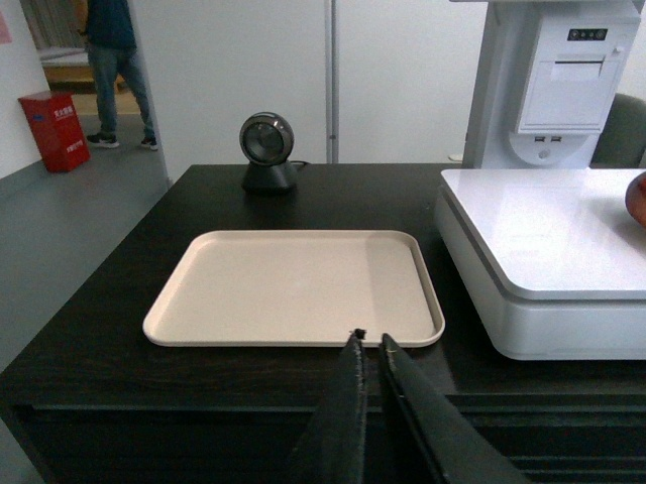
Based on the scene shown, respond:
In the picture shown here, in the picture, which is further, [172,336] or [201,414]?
[172,336]

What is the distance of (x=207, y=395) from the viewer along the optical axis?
13.71 inches

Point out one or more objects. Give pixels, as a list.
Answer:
- person (111,59)

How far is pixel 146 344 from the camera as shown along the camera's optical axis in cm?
40.0

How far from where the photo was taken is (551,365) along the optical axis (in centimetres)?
36.9

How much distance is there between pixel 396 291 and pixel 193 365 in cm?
22.7

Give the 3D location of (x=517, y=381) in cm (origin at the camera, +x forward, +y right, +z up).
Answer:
(35.4, 16.1, -11.5)

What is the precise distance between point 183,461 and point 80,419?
9.8 centimetres

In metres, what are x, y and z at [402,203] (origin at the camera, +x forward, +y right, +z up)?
(0.682, 0.117, 0.080)

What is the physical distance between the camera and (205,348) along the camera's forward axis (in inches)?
15.58

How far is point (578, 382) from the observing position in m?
0.353

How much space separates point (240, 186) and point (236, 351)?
1.388ft

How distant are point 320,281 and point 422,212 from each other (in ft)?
0.810

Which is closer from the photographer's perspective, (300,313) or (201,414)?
(201,414)

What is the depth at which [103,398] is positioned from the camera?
1.149 feet

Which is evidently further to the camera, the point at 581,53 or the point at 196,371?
the point at 581,53

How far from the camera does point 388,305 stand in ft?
1.457

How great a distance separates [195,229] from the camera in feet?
1.997
